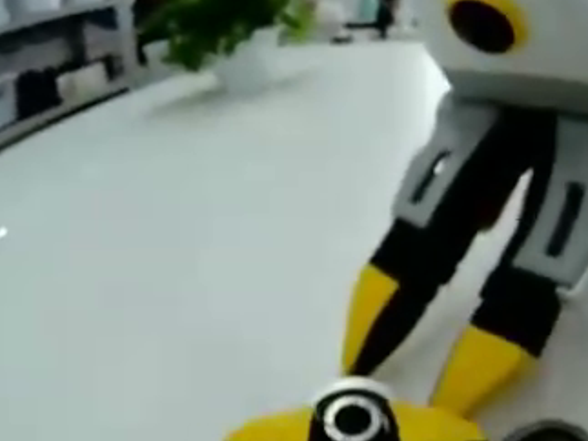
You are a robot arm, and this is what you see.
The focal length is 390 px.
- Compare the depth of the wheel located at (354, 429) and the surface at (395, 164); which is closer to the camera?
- the wheel located at (354, 429)
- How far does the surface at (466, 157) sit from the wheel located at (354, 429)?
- around 0.109 m
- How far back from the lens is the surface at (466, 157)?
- around 0.138 m
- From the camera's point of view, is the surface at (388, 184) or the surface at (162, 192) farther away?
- the surface at (162, 192)
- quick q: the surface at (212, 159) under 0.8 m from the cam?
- yes
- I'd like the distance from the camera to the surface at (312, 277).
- around 0.221 m
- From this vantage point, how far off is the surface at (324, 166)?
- around 0.361 m
